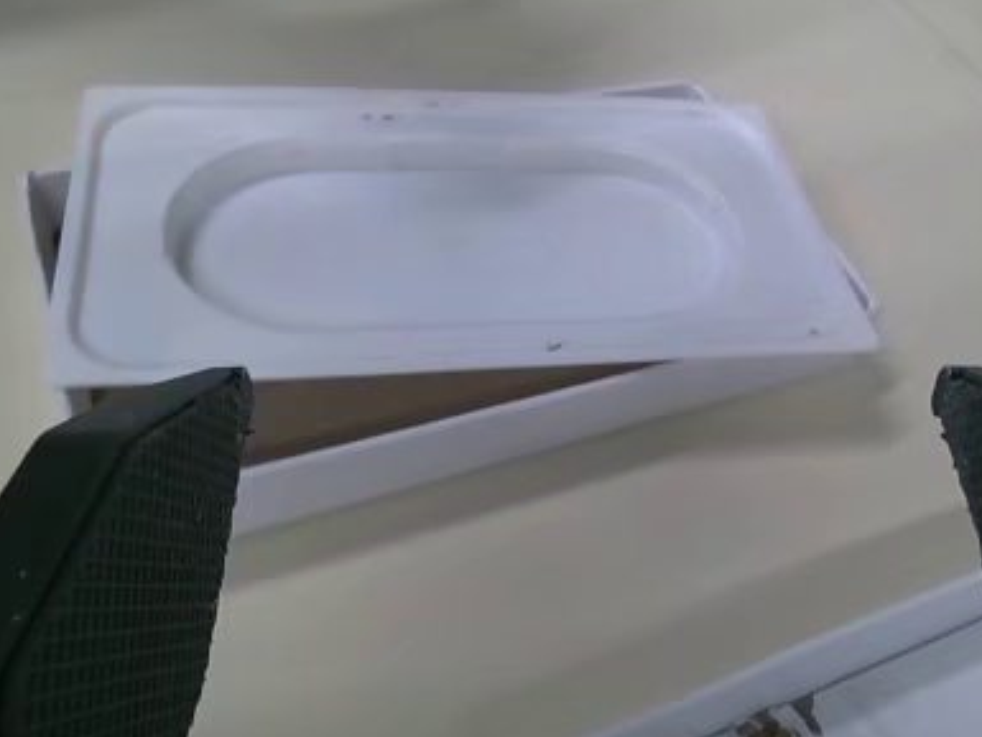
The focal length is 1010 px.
With the least rotation, the arm should get the white box near <292, 488> off the edge of the image. Should the camera yaw left or right?
A) right
B) left
A) right
Would the NumPy slice img[:, :img.shape[1] // 2] include the lid near <279, 233>?
A) no
B) yes
B) yes
